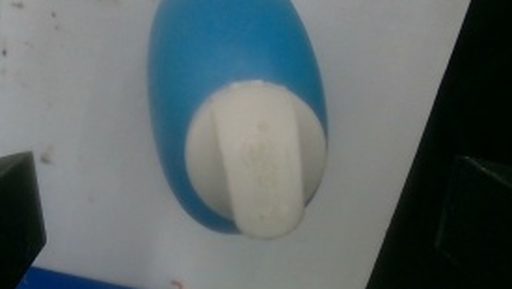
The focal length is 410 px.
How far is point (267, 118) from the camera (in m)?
0.09
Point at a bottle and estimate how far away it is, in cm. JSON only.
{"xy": [228, 49], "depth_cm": 10.2}
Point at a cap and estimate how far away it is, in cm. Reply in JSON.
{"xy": [257, 161], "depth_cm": 8.4}
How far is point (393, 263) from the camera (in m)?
0.43
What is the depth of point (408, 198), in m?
0.40
